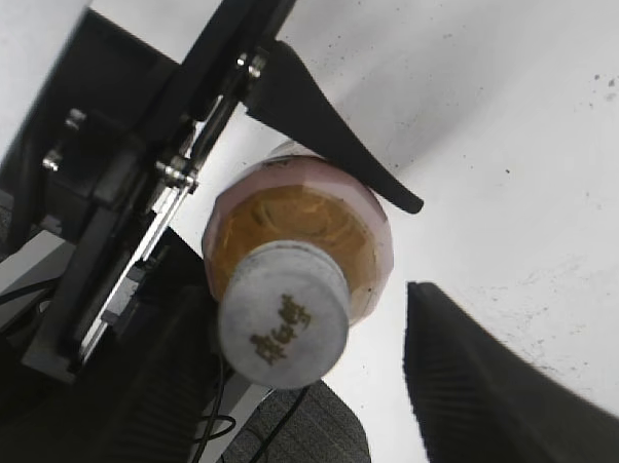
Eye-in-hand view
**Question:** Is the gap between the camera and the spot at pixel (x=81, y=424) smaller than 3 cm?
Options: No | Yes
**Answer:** No

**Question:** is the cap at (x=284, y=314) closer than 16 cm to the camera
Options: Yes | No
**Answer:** Yes

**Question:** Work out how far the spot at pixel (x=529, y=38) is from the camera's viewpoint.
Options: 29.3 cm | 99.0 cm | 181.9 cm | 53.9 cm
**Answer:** 29.3 cm

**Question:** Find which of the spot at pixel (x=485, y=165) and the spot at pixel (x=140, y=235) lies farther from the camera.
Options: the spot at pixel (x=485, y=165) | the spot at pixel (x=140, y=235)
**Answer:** the spot at pixel (x=485, y=165)

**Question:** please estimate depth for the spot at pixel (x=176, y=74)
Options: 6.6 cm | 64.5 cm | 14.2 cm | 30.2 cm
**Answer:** 14.2 cm

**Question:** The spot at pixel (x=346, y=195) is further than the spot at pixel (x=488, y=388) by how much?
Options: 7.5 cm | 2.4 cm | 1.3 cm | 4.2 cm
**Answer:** 7.5 cm

